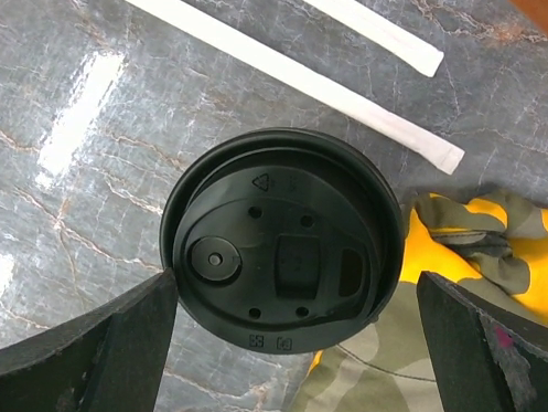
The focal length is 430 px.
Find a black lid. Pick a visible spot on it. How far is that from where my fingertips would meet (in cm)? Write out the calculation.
Where the fingertips would meet: at (296, 284), depth ≈ 14.9 cm
Black lid: at (280, 233), depth ≈ 14.7 cm
Ahead = object depth - fingertip depth = 14.7 - 14.9 = -0.2 cm
Right of the fingertips ≈ -0.5 cm
Down from the fingertips ≈ -1.8 cm
Distance = √(ahead² + right² + down²) = √((-0.2)² + (-0.5)² + (-1.8)²) = 1.9 cm
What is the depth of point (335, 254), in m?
0.148
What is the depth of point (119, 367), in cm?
10.3
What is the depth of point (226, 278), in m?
0.154
